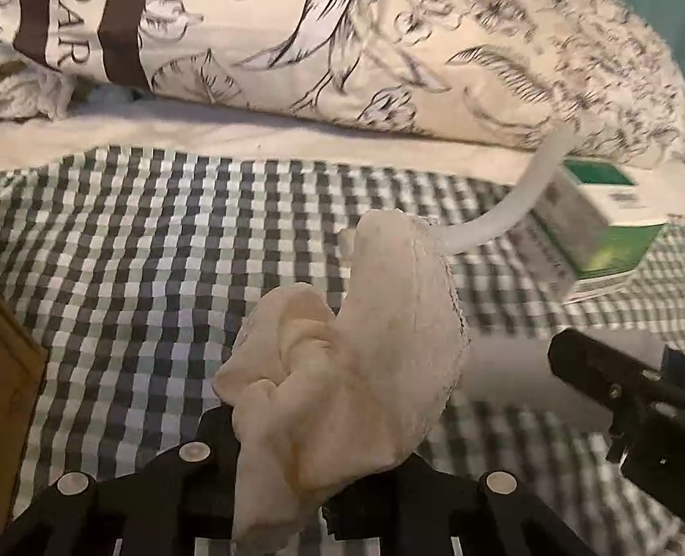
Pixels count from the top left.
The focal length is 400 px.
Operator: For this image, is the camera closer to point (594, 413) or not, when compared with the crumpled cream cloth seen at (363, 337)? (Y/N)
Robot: N
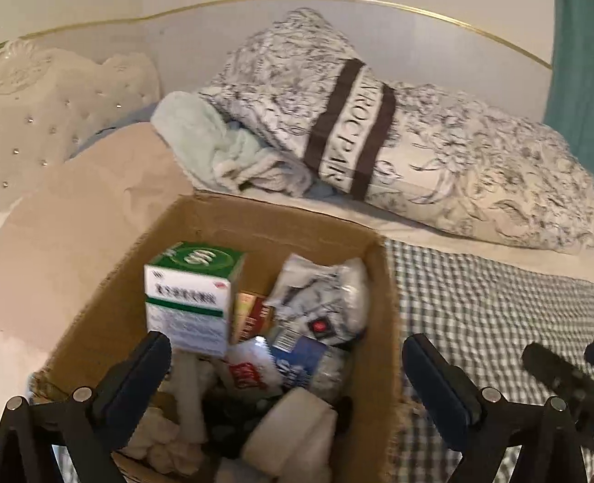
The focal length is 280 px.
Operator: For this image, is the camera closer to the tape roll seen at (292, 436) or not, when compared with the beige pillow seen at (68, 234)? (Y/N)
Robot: Y
